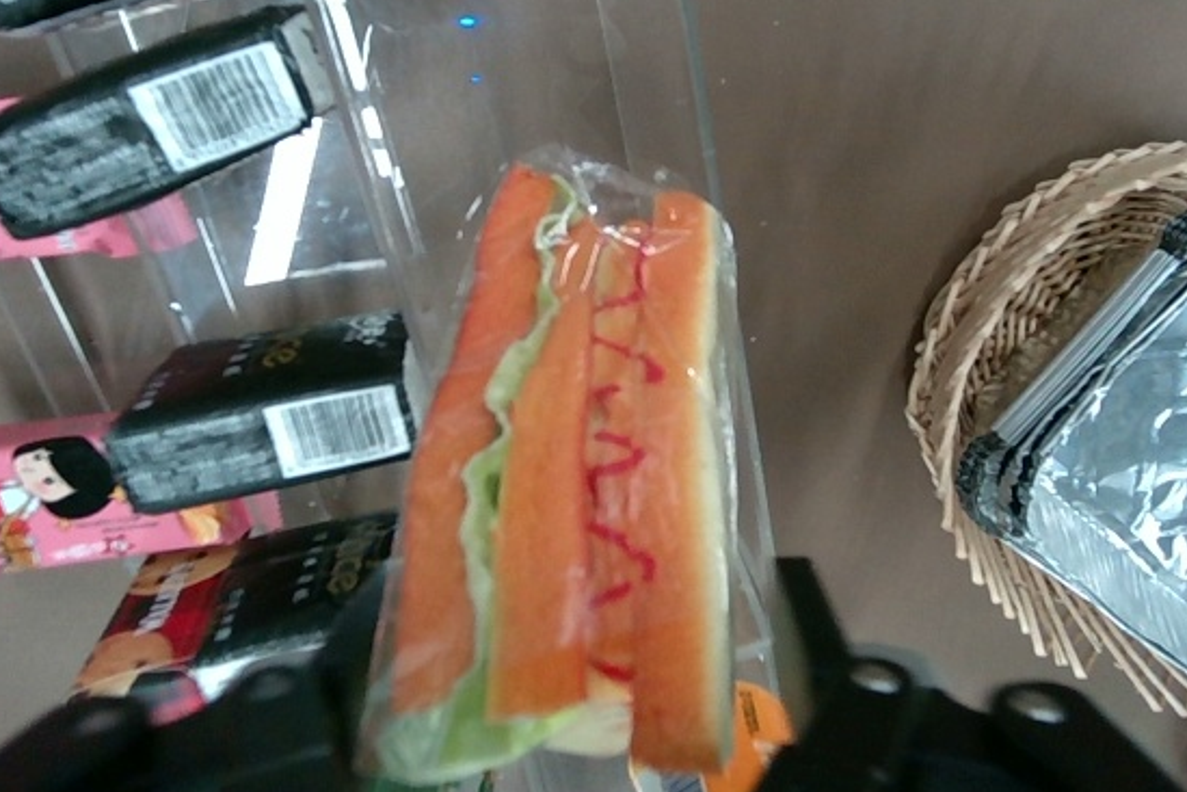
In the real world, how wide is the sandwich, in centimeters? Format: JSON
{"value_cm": 5.1}

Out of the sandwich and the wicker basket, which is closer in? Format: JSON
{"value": "sandwich"}

